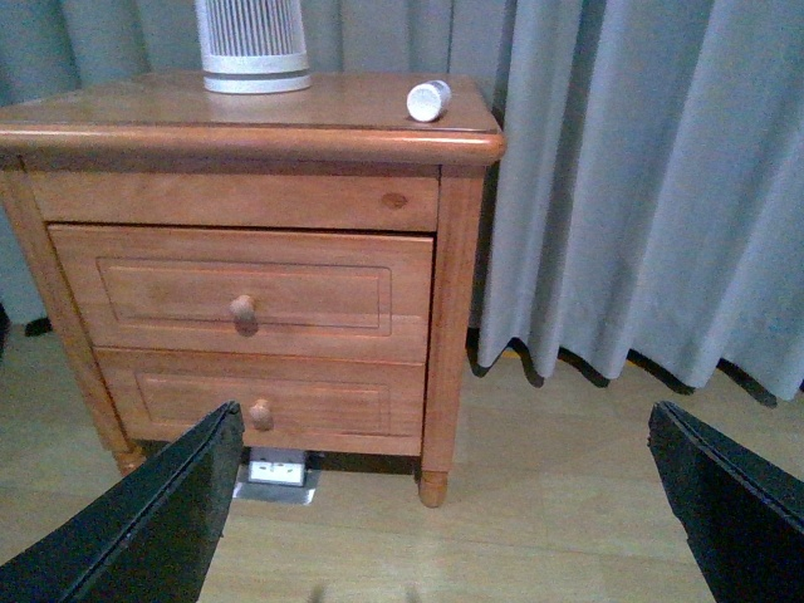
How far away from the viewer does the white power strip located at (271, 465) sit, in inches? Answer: 28.2 in
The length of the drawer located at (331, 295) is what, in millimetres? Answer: 380 mm
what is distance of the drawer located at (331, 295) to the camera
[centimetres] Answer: 51.4 cm
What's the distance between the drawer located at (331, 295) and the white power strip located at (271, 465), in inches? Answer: 13.1 in
